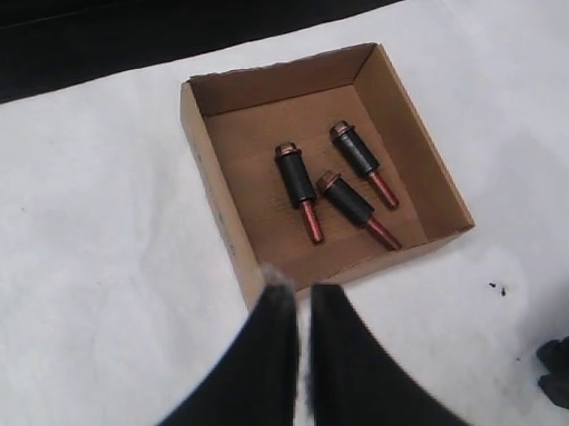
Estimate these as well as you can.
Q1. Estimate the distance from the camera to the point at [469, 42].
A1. 47.7 cm

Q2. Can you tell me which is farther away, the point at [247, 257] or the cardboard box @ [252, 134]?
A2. the cardboard box @ [252, 134]

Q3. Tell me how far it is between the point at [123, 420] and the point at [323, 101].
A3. 25.6 cm

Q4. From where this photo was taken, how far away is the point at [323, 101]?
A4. 42.2 cm

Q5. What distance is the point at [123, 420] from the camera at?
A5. 31.8 cm

